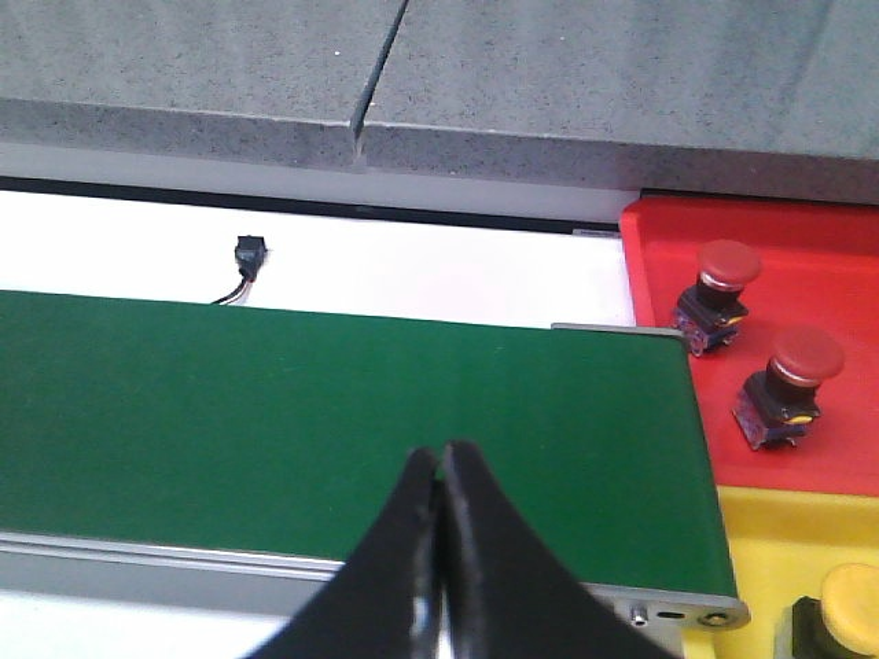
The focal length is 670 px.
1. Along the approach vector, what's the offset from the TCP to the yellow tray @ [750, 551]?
~20.9 centimeters.
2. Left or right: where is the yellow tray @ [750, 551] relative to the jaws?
Right.
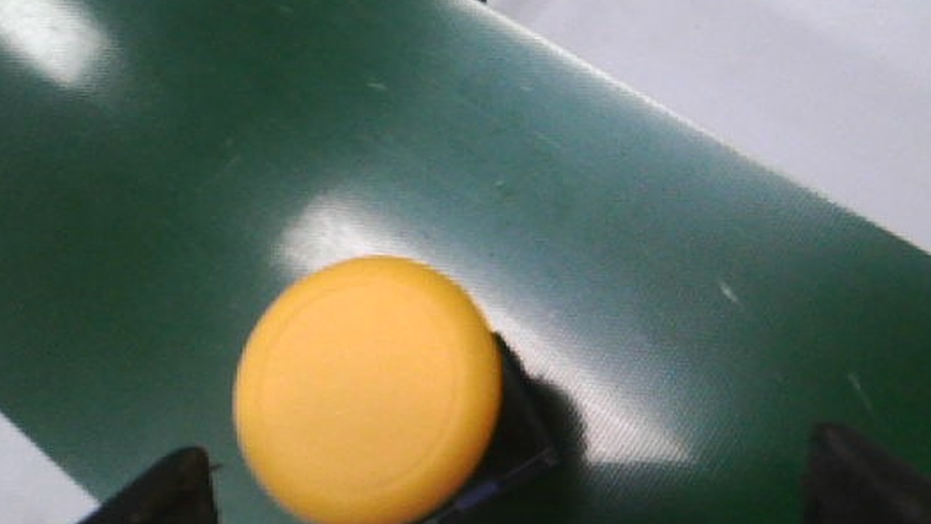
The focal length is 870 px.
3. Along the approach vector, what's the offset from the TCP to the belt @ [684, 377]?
~6.9 centimeters.
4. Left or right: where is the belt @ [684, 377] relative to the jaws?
Right.
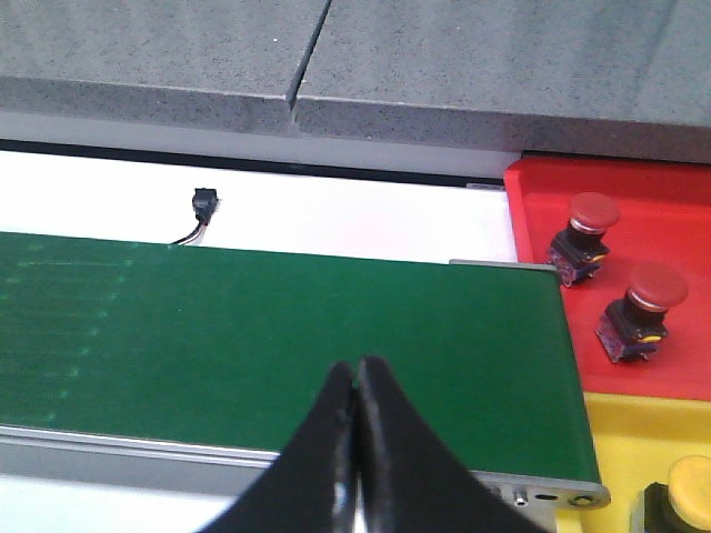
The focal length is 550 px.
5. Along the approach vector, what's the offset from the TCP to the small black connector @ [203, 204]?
~40.3 centimeters.
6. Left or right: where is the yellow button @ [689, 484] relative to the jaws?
Right.
